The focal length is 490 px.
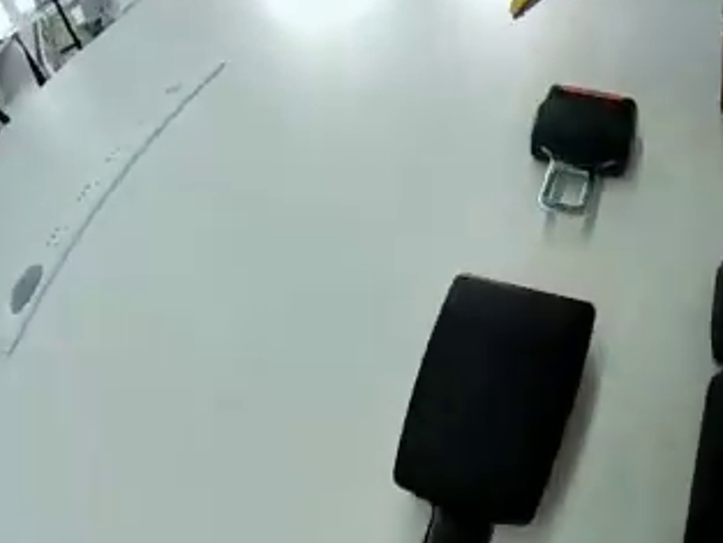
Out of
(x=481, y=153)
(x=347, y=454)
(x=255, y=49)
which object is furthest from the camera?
(x=255, y=49)

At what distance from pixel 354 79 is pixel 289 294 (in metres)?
0.169

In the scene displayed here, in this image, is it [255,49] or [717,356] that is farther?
[255,49]

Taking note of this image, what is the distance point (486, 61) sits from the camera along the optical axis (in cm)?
29.0

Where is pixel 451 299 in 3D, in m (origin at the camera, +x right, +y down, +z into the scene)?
(0.028, 0.009, 0.152)

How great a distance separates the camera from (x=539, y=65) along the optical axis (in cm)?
27.6

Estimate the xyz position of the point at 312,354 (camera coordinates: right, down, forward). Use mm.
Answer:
(-19, 32, 189)

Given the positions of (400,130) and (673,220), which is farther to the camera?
(400,130)

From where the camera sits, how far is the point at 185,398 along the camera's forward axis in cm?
19.4

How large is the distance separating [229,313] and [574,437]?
0.498 ft

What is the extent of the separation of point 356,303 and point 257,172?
11.8cm

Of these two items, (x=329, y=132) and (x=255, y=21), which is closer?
(x=329, y=132)

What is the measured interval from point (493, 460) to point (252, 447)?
0.306 ft

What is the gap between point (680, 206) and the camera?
0.618 ft

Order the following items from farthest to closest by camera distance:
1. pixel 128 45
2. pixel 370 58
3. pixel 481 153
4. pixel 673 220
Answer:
pixel 128 45, pixel 370 58, pixel 481 153, pixel 673 220

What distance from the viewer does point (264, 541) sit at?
0.492ft

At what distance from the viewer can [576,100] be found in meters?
0.209

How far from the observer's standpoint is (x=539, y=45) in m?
0.293

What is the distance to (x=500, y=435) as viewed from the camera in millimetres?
125

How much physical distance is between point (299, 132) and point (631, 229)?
191mm

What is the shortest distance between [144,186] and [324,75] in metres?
0.139

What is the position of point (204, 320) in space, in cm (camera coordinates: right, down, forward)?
(-7.2, 1.9, 21.7)

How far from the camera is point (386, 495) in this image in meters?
0.149
